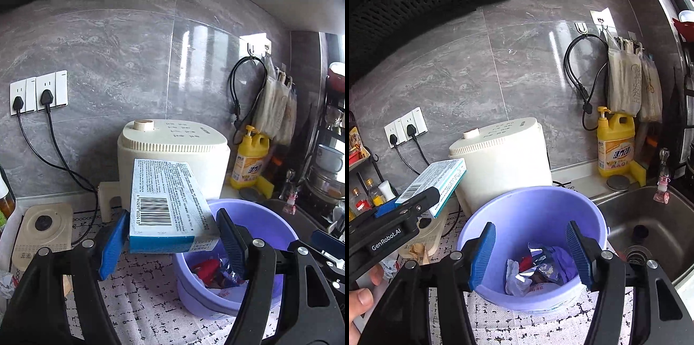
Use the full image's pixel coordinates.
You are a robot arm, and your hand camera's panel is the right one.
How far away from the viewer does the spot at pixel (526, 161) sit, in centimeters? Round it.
29
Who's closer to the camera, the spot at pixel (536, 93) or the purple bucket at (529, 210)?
purple bucket at (529, 210)
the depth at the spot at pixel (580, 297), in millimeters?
217
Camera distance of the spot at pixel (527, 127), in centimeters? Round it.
30
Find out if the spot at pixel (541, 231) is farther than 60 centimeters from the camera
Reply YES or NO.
NO
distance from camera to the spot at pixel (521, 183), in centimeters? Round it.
30
